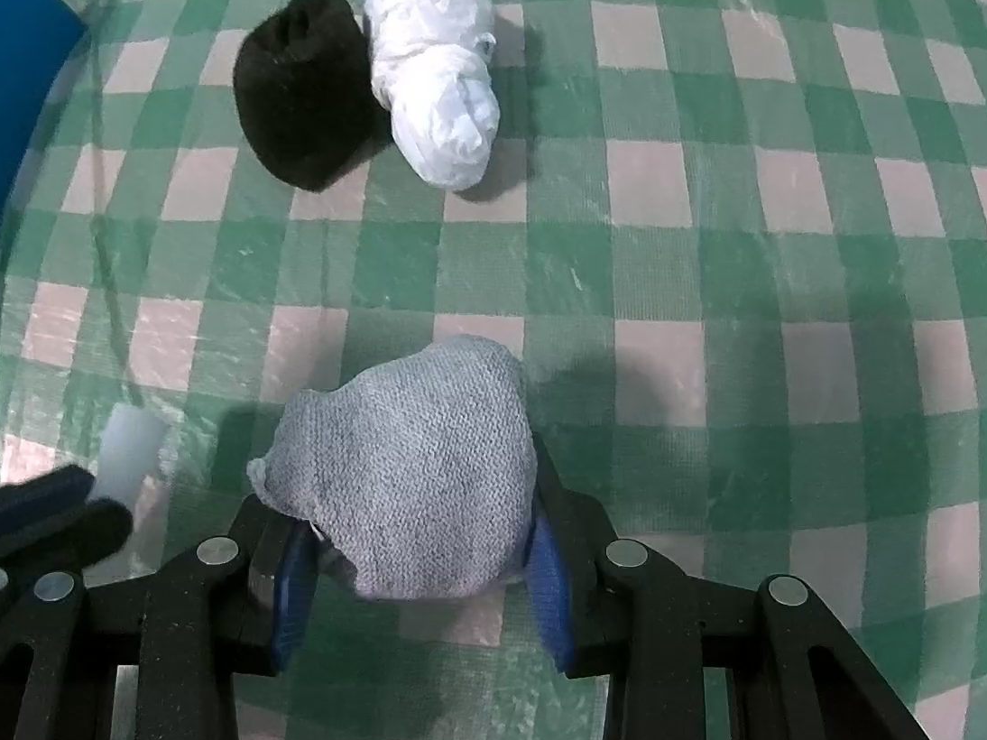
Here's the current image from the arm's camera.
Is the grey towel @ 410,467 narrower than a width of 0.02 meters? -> no
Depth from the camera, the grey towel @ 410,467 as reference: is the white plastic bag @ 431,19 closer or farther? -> farther
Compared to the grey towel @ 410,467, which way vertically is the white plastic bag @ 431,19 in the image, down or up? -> up
